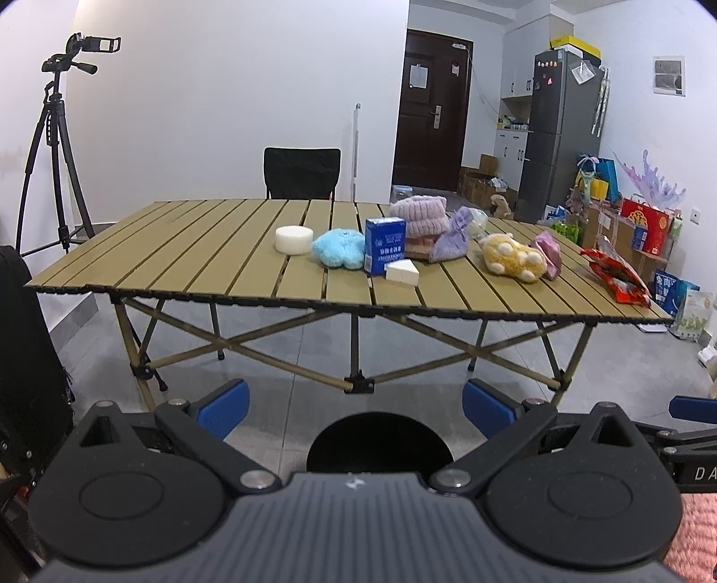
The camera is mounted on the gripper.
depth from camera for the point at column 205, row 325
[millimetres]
1149 mm.

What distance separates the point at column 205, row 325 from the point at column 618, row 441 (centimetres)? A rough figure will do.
126 cm.

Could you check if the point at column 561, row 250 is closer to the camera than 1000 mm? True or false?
True.

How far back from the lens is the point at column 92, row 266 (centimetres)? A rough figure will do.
43 cm.

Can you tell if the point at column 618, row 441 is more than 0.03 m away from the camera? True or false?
True.

